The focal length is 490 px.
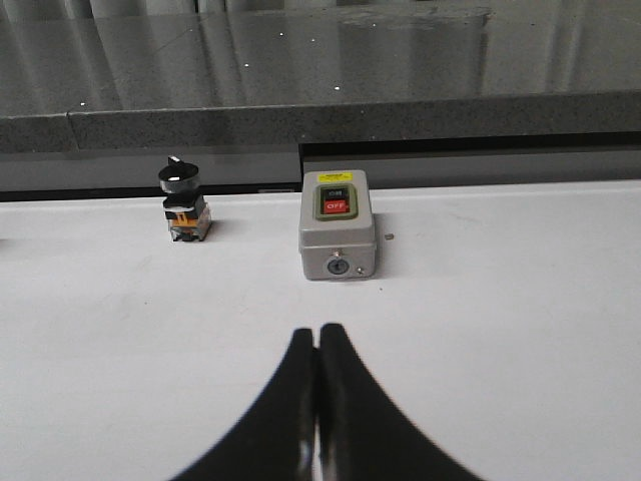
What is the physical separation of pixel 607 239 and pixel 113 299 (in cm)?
40.6

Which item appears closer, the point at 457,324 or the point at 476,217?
the point at 457,324

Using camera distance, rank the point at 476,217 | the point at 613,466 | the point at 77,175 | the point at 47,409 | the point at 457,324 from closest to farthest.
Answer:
the point at 613,466 → the point at 47,409 → the point at 457,324 → the point at 476,217 → the point at 77,175

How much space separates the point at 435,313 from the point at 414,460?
0.983ft

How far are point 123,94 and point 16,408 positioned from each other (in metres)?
0.336

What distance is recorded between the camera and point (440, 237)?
0.435 meters

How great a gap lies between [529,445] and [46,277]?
384 millimetres

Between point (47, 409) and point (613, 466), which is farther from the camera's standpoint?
point (47, 409)

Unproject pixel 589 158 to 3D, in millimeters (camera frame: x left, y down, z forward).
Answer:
(-271, -70, 495)

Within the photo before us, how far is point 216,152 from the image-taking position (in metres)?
0.508

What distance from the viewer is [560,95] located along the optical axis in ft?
1.465

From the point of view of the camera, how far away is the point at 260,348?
0.336m

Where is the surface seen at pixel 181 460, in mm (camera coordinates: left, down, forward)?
(73, 125, 269)

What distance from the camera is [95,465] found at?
27.0 cm

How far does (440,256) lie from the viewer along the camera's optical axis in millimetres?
412

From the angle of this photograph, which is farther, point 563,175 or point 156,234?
point 563,175

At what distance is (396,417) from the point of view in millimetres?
76

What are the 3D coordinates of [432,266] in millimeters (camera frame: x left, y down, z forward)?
(-93, 30, 401)

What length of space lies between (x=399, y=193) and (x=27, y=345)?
34.8cm

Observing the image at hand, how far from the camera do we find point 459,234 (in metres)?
0.436

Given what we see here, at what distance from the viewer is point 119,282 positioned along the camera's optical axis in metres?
0.409

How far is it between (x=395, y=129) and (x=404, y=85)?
0.188 ft

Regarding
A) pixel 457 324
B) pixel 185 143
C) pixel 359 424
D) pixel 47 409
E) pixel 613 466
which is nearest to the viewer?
pixel 359 424
